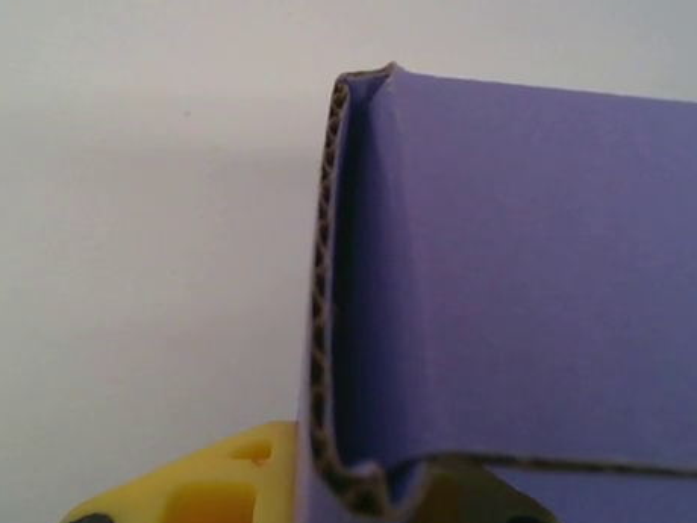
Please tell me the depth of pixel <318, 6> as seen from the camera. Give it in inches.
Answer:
12 inches
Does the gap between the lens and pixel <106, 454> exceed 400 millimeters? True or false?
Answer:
false
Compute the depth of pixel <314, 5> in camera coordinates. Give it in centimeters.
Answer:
30 centimeters
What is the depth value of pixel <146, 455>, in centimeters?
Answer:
18 centimeters
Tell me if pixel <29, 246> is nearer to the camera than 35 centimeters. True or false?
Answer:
true
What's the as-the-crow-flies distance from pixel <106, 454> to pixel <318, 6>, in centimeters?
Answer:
23 centimeters
